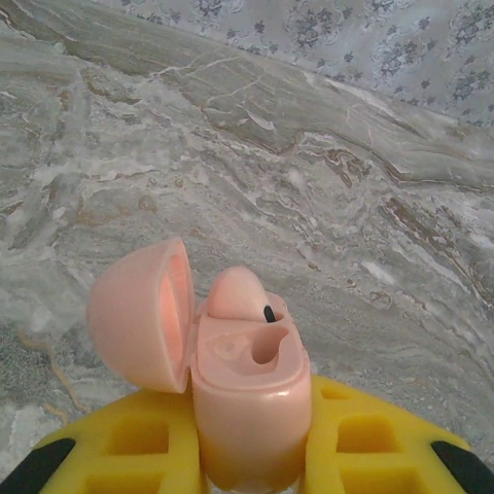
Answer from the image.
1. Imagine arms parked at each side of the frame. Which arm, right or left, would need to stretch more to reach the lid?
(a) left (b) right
b
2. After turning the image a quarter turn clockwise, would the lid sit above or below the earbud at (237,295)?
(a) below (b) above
b
